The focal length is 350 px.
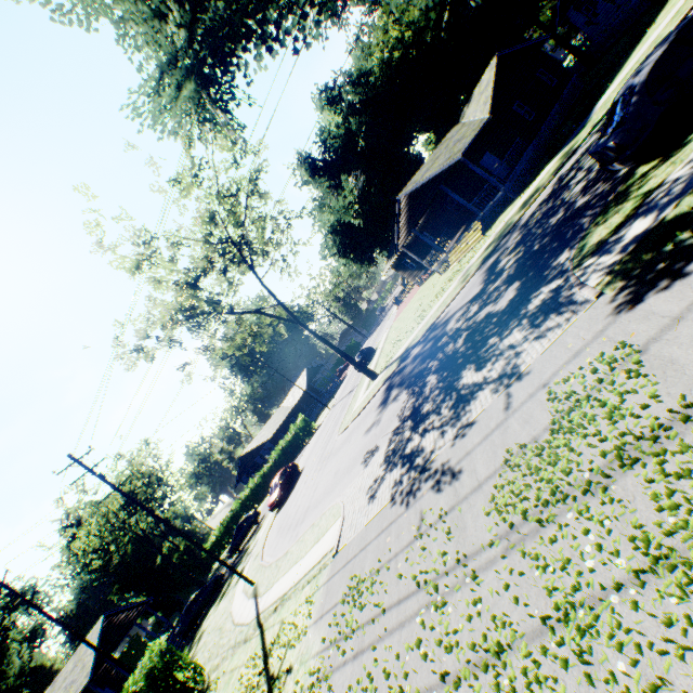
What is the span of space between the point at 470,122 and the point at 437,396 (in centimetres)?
2385

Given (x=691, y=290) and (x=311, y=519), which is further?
(x=311, y=519)

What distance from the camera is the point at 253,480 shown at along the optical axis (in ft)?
167

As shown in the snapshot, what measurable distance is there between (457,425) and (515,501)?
3.61 meters

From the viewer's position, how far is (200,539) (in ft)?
230

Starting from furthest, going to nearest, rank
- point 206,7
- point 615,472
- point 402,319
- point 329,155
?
point 329,155
point 402,319
point 206,7
point 615,472

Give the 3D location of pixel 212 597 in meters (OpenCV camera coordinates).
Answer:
(-12.16, 22.80, 31.52)

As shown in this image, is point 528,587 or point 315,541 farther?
point 315,541

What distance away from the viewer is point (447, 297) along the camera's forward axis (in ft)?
69.0

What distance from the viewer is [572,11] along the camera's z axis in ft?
103

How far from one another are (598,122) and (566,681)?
20287 millimetres

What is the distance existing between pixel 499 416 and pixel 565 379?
1.69 metres

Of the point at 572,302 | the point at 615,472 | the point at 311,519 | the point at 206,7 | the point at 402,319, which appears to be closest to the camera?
the point at 615,472

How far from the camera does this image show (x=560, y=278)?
8.86 metres

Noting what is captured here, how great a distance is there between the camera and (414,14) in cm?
2714

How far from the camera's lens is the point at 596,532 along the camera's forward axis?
3.96m

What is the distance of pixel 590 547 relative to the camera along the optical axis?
12.8 feet

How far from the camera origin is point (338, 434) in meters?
25.4

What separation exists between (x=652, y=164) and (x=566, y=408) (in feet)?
22.8

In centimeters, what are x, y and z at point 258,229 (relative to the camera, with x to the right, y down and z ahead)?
(-675, -899, 2650)

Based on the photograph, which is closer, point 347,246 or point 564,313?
point 564,313

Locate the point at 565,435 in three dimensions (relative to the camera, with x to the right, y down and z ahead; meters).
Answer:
(3.37, 1.37, 5.32)

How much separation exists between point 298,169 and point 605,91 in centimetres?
3401
